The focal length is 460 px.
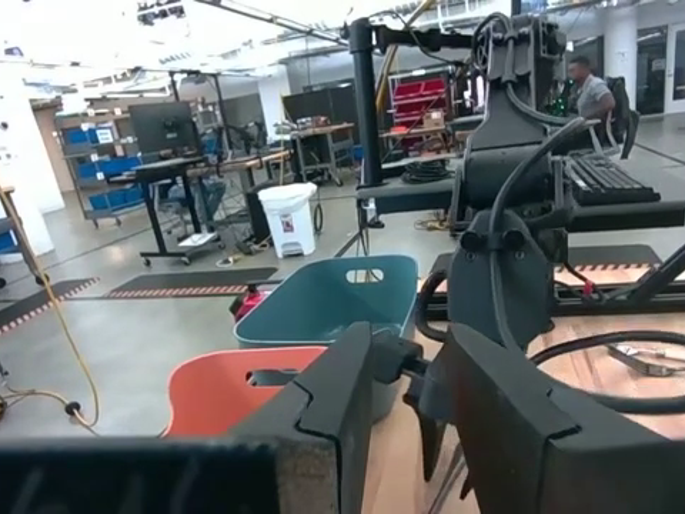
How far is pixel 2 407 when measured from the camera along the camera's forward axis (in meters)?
2.431

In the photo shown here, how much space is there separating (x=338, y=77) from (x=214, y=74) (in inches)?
59.36

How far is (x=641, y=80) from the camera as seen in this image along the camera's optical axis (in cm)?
514.4

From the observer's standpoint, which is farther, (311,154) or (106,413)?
(311,154)

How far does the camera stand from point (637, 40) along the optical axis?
501.1 centimetres

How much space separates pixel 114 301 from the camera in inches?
148.81

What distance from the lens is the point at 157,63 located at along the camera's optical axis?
551.7 centimetres

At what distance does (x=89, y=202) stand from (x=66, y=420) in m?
4.654

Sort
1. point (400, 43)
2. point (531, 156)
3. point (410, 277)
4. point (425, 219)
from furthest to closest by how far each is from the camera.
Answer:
point (425, 219)
point (400, 43)
point (410, 277)
point (531, 156)

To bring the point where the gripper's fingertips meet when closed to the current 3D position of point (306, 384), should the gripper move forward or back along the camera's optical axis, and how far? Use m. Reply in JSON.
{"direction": "back", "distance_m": 0.036}

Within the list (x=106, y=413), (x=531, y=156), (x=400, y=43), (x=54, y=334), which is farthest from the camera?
(x=54, y=334)

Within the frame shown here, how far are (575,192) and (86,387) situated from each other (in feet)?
8.445

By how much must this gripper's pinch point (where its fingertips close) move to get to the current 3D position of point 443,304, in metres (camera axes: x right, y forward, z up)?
(0.150, 0.642, -0.059)

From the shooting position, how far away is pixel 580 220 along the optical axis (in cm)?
96.5

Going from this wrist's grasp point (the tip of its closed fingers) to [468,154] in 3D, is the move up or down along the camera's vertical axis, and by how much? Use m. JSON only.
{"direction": "up", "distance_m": 0.099}

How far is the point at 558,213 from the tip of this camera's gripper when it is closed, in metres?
0.237

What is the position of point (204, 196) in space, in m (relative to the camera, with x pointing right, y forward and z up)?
(-1.431, 4.921, 0.633)

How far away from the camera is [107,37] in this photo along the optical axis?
532.2 cm

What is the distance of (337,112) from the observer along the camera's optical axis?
19.768 ft

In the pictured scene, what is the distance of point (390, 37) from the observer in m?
1.095

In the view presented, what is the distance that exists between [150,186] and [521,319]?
470.6 cm

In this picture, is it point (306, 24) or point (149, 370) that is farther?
point (306, 24)

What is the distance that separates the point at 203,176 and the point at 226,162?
299mm

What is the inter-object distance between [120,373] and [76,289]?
203.5cm

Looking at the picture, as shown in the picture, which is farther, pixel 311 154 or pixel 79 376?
pixel 311 154

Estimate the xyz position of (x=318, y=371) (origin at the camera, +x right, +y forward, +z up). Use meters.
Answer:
(-0.004, 0.078, -0.019)

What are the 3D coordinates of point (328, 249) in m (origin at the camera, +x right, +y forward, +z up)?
(-0.113, 4.114, 0.068)
